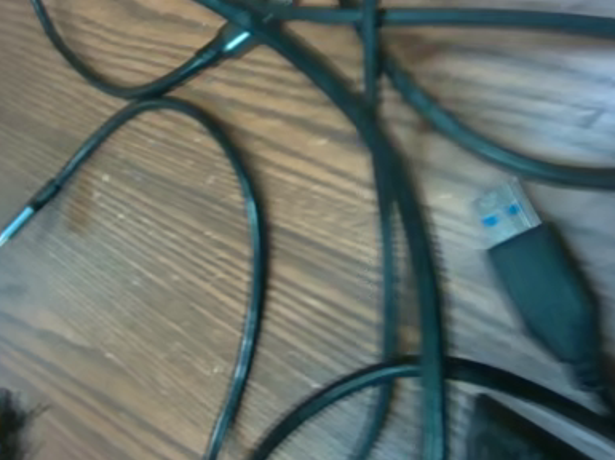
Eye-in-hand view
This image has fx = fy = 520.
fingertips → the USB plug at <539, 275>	7.2 cm
